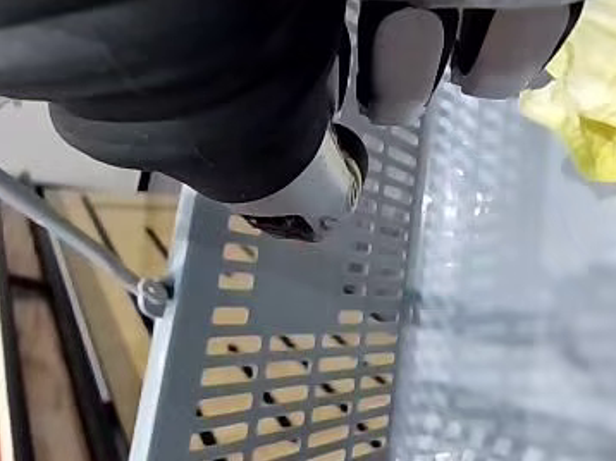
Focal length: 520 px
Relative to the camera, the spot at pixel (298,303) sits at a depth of 28.8 cm.
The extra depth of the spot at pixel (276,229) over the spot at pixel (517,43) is 3.0 cm.
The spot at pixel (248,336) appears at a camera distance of 26.6 cm.
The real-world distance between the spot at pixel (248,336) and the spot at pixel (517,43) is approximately 20.5 cm.
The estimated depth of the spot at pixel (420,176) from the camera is 35.7 cm.
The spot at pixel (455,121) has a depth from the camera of 34.0 cm.
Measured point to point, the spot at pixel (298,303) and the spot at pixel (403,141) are 12.6 cm apart.
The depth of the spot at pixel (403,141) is 33.3 cm.
